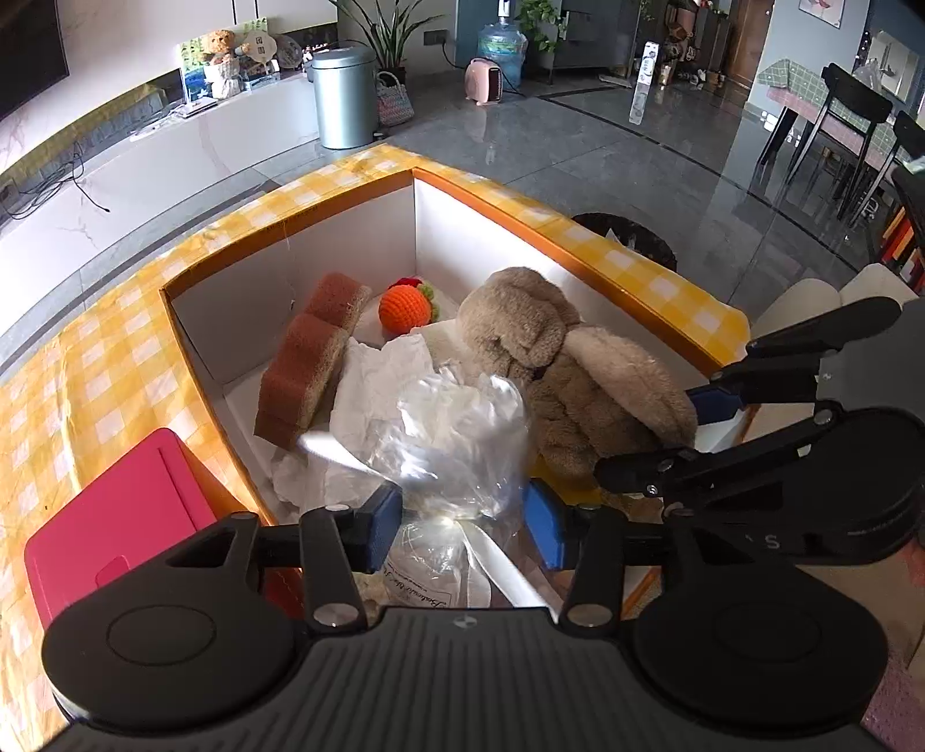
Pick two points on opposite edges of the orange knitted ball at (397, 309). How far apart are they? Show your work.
Actual span: about 4.0 cm
Opposite edges: (379, 318), (427, 297)
Span in the image = sqrt((427 - 379)^2 + (318 - 297)^2) = 52 px
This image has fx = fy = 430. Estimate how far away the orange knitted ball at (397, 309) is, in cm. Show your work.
Distance = focal length * actual span / span in the image = 430 * 4.0 / 52 = 33.1 cm
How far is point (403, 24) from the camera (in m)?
1.413
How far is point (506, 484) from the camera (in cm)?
14.0
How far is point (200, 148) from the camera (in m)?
1.167
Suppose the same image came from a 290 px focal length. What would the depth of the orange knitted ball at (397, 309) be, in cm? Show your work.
Distance = focal length * actual span / span in the image = 290 * 4.0 / 52 = 22.3 cm
